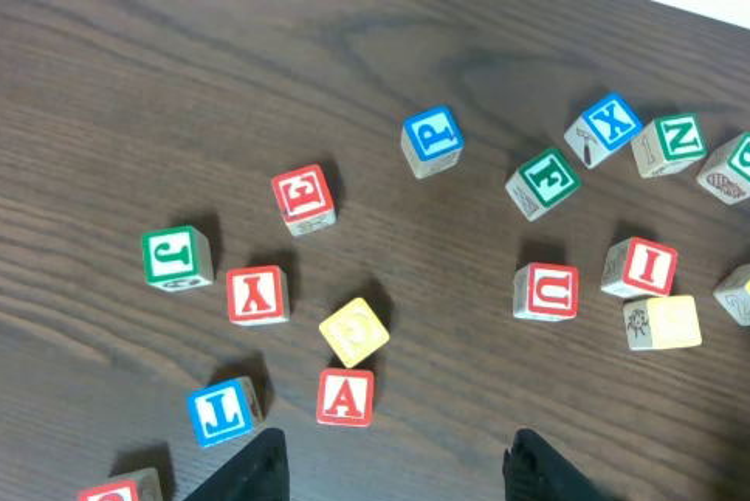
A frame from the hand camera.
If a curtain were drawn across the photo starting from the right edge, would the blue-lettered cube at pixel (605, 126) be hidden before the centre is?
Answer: yes
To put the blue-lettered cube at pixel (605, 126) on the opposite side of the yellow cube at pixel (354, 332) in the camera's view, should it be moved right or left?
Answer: left
